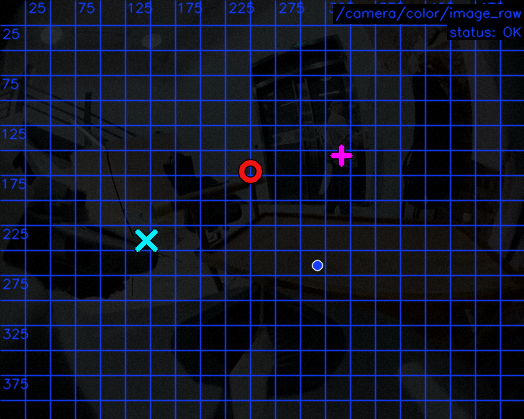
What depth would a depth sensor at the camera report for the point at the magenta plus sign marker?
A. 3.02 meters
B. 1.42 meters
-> B.
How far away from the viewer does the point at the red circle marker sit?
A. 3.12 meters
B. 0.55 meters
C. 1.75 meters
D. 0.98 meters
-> A.
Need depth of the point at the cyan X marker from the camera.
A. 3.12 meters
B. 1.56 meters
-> B.
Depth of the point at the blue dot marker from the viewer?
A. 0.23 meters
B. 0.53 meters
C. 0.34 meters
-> A.
